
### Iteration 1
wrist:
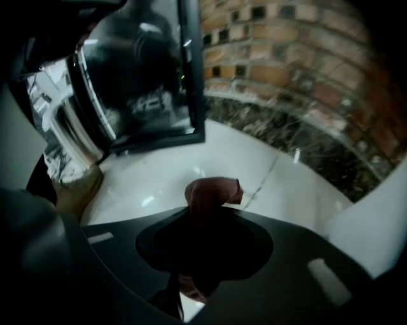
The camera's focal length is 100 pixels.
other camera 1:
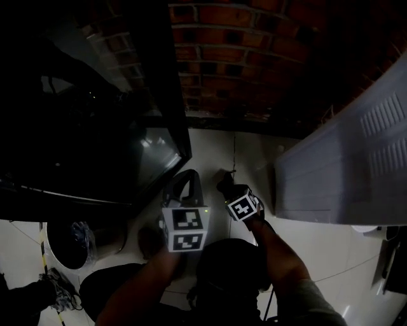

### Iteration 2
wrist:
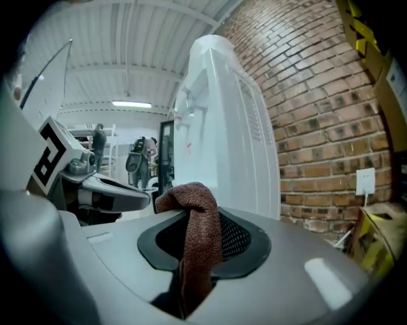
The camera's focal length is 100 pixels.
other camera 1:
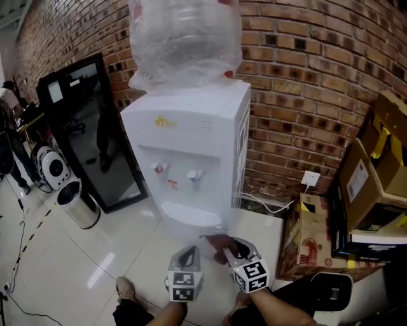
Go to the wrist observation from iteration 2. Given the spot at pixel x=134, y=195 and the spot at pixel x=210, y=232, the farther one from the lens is the spot at pixel x=134, y=195.
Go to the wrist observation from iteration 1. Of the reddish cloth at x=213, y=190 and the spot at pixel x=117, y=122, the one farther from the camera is the spot at pixel x=117, y=122.
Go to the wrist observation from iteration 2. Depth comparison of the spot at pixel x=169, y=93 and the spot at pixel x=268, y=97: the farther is the spot at pixel x=169, y=93.
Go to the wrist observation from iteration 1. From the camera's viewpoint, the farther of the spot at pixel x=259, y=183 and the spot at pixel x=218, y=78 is the spot at pixel x=218, y=78.
